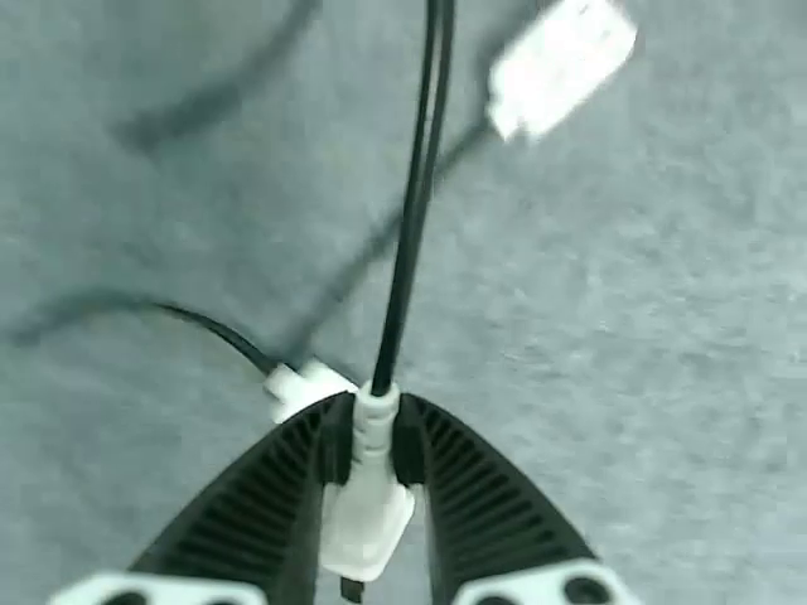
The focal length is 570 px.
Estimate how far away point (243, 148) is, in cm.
22.3
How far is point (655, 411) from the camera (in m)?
0.223
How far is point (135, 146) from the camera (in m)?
0.223
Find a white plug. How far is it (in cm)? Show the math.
Location: (581, 40)
Edge pixels: (523, 33), (586, 98)
Span in pixels = sqrt((586 - 523)**2 + (98 - 33)**2) = 91 px
Physical span ~ 3.5 cm
Distance = focal length * physical span / span in pixels = 570 * 3.5 / 91 = 21.9 cm
